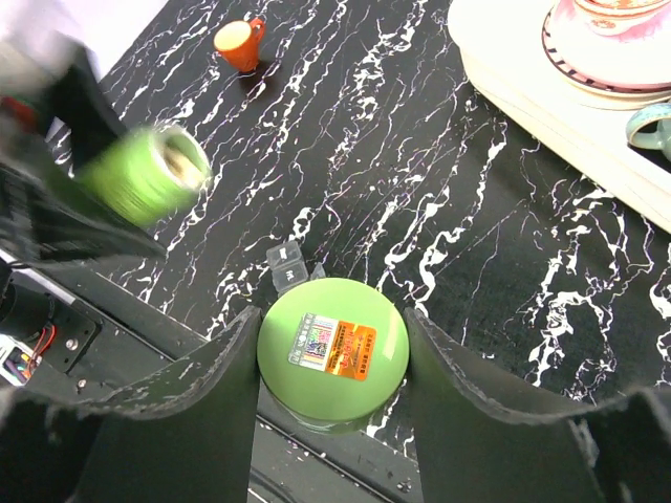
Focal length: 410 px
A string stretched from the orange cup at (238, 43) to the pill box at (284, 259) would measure 36.2 centimeters.
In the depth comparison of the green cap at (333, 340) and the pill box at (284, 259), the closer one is the green cap.
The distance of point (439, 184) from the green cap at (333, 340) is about 40.0 centimeters.
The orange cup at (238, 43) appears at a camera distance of 61.3 centimeters.
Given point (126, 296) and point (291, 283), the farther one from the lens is point (126, 296).
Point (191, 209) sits 57.4 centimeters from the camera.
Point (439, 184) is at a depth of 49.3 centimeters.
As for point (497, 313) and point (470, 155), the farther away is point (470, 155).
